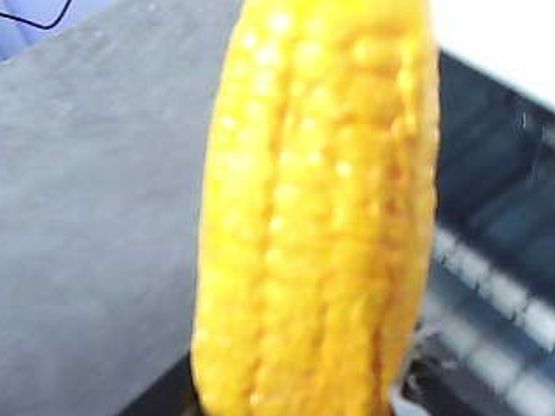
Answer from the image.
Input: Estimate the distance from the camera to the point at 254,263. Give it in cm.
Output: The depth at the point at 254,263 is 10.4 cm.
Input: Estimate the distance from the camera to the point at 119,117. Give it in cm.
Output: The depth at the point at 119,117 is 66.3 cm.
Input: Estimate the distance from the camera to the point at 107,172. Give it in cm.
Output: The depth at the point at 107,172 is 61.9 cm.
Input: Estimate the distance from the camera to the point at 470,221. Give it in cm.
Output: The depth at the point at 470,221 is 45.7 cm.
